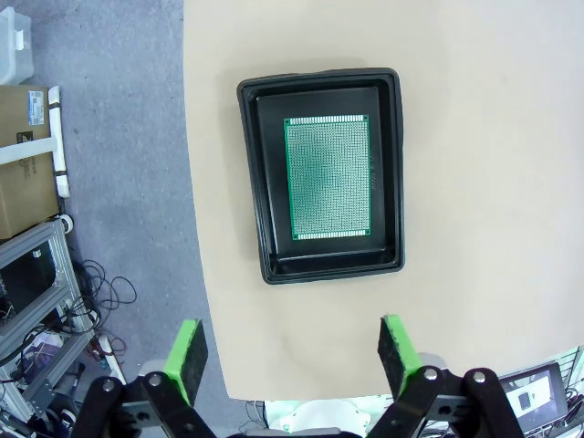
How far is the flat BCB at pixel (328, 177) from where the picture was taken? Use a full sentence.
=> The camera is separated from the flat BCB at pixel (328, 177) by 31.1 centimetres.
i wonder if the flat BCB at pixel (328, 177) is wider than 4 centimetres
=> Yes.
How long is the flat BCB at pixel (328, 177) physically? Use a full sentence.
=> End to end, the flat BCB at pixel (328, 177) spans about 11.9 centimetres.
